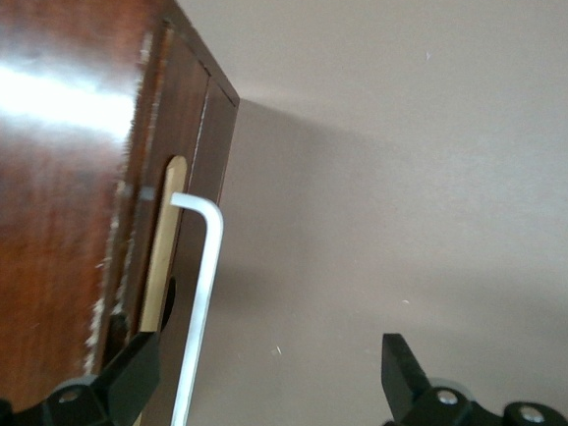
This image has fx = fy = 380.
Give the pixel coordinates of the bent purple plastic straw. not in frame
